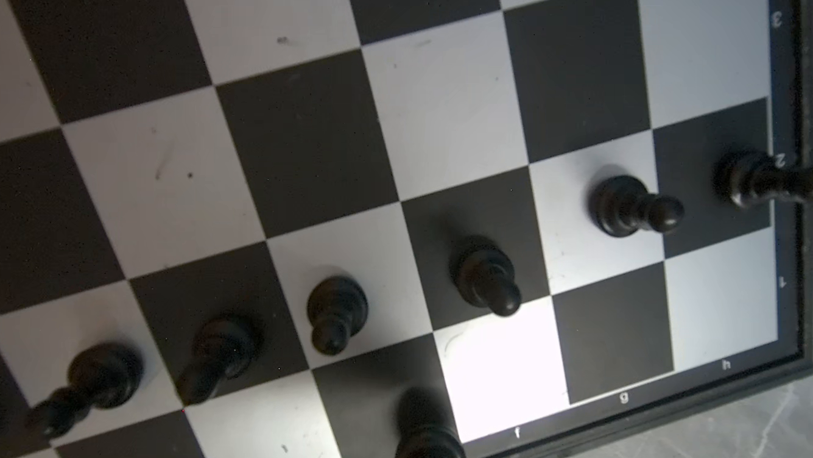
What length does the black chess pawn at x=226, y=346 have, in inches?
0.9 in
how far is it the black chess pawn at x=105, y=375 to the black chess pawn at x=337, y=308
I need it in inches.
2.3 in
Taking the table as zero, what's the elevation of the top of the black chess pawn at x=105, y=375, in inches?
1.8 in
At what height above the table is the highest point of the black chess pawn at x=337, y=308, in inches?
1.6 in
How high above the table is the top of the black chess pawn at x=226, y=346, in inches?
1.8 in
